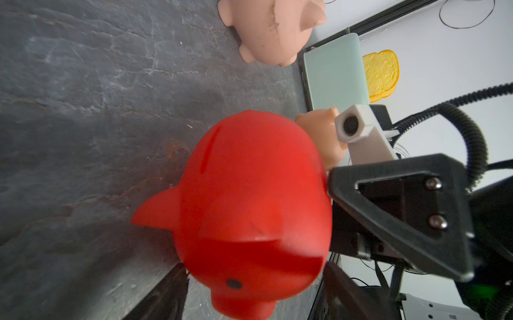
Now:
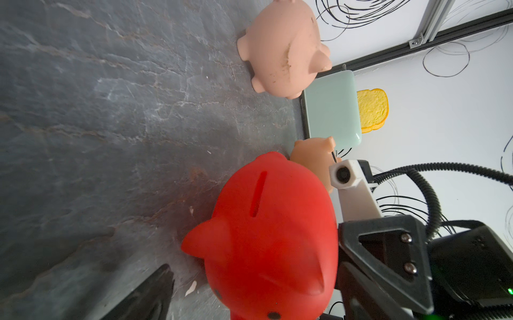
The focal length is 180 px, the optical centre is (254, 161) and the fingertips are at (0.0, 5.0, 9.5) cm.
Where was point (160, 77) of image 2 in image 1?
[117, 39]
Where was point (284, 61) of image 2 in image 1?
[271, 18]
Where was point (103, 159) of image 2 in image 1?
[48, 131]
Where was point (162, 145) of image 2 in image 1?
[128, 117]
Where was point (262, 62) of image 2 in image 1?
[247, 24]
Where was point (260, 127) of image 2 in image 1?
[253, 100]
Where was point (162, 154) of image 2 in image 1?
[128, 127]
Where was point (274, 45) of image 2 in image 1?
[258, 1]
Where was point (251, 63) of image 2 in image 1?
[236, 28]
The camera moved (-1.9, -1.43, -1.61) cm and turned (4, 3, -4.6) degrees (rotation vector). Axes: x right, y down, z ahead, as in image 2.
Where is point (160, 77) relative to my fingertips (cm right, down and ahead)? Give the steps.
Same point in image 1: (117, 39)
Lens distortion: small
Without the rotation = (117, 39) rotated by (-4, -3, 4.6) degrees = (118, 41)
Disparity in x = 118 - 160 = -42 px
Pixels from centre = 118 - 254 = -136 px
Depth = (focal length * move right - pixels from centre * move ahead) / disparity = (180 * (-1.9) - (-136) * (-1.61)) / (-42) = (-342 - 218.96) / (-42) = -560.96 / (-42) = 13.4 cm
Right of the camera ~ -7.1 cm
Down from the camera ~ -5.9 cm
From the fingertips = (right, down, depth) - fingertips = (-7.1, -5.9, 13.4) - (0.0, 5.0, 9.5) = (-7.1, -10.9, 3.9) cm
Between the fingers? no
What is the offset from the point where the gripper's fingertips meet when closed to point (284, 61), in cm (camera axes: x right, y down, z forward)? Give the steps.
Same point in image 1: (271, 18)
Lens distortion: small, but non-square pixels can throw off triangulation
Depth by eye ~ 22.7 cm
Right of the camera ~ 3.8 cm
Down from the camera ~ -12.0 cm
From the fingertips = (right, down, depth) - fingertips = (3.8, -12.0, 22.7) - (0.0, 5.0, 9.5) = (3.8, -17.0, 13.2) cm
Between the fingers? no
